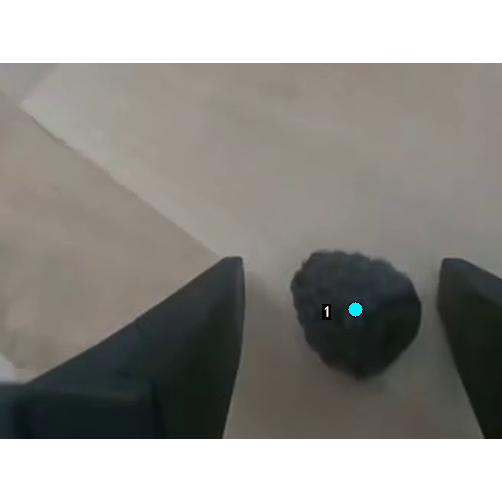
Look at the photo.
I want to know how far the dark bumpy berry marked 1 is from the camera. Estimated at 100 mm.
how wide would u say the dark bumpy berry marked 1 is About 28 mm across.
